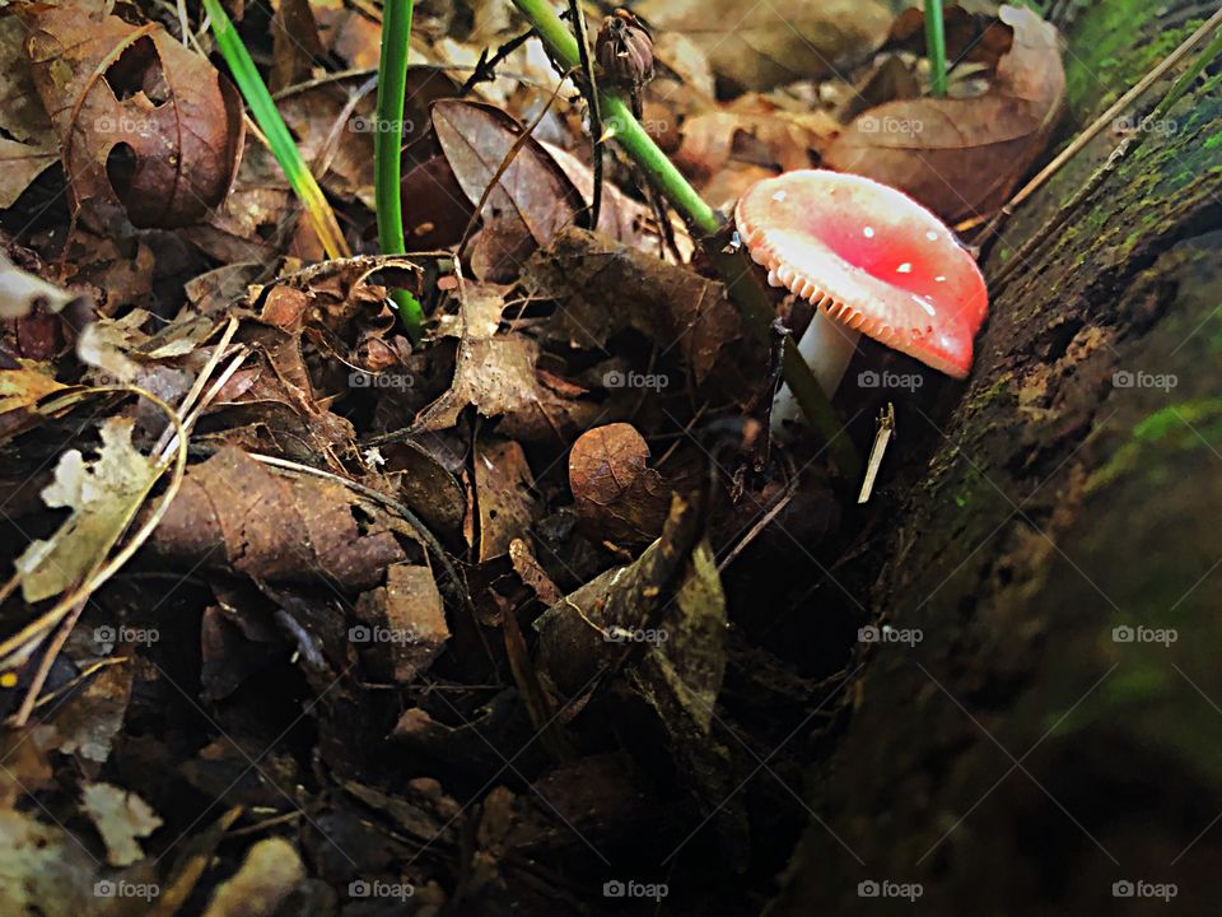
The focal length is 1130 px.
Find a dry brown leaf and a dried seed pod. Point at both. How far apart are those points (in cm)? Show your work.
Dry brown leaf: pixel (271, 526), depth ≈ 18.3 cm
Dried seed pod: pixel (625, 50), depth ≈ 20.5 cm
Offset in the image plane ≈ 10.3 cm
Depth offset = 20.5 − 18.3 = 2.2 cm
Total distance = √(offset in the image plane² + depth offset²) = √(10.3² + 2.2²) = 10.5 cm
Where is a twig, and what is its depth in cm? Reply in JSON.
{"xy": [388, 503], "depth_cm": 19.6}
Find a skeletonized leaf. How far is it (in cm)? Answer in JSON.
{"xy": [135, 116], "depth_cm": 22.1}
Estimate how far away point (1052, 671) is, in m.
0.155
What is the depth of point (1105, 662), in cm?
15.3
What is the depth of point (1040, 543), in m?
0.166
